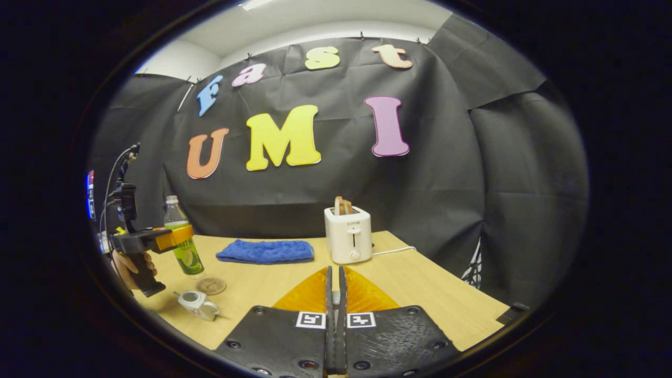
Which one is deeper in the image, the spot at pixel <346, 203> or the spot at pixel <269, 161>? Looks like the spot at pixel <269, 161>.
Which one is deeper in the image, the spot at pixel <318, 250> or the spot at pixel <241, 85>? Looks like the spot at pixel <241, 85>.
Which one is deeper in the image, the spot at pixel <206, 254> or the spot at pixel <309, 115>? Looks like the spot at pixel <309, 115>.
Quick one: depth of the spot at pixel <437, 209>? Roughly 0.607 m from the viewpoint.
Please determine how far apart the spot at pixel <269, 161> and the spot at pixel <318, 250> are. The distance is about 0.466 m.
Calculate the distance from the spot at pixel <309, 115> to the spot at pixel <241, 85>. Around 0.569 m, point to point.
